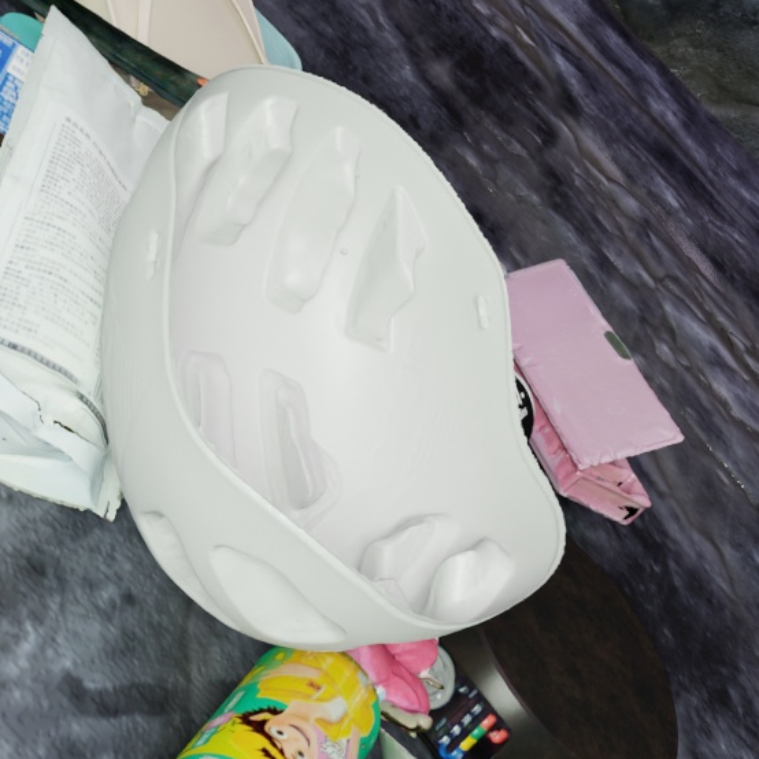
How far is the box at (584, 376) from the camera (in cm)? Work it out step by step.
Edges: (505, 282), (650, 507)
Actual size: about 21.2 cm
Size in pixels = sqrt((650 - 505)^2 + (507 - 282)^2) = 268 px
Focal length: about 1260 px
Distance from the camera = focal length * actual size / size in pixels = 1260 * 21.2 / 268 = 99.7 cm
